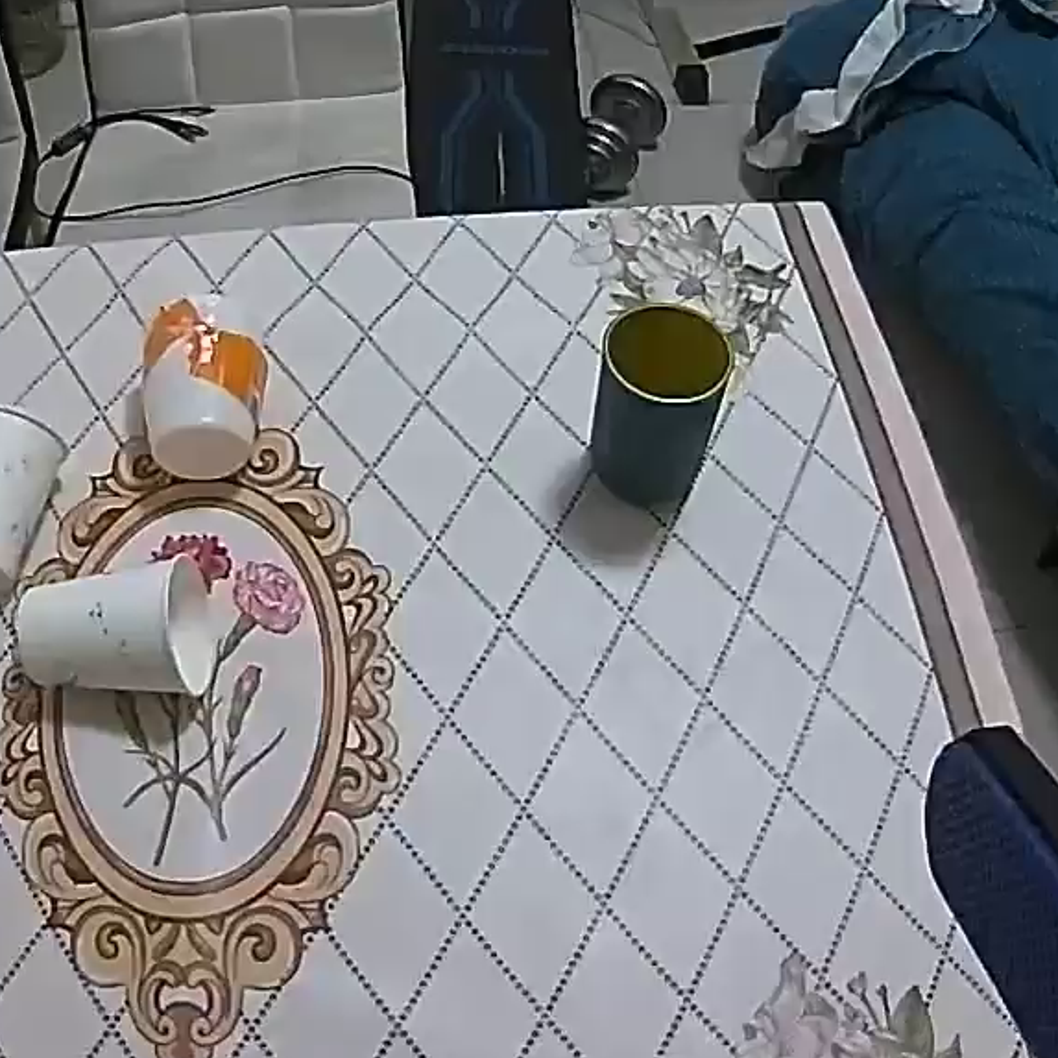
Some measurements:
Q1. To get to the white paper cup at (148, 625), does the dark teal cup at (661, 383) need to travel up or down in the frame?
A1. down

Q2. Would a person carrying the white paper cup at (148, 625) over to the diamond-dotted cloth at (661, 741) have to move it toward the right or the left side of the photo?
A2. right

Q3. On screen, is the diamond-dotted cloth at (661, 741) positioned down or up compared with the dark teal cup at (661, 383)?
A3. down

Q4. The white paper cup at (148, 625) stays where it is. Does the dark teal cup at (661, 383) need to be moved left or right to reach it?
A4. left

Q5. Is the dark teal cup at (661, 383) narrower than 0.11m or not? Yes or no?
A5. Yes.

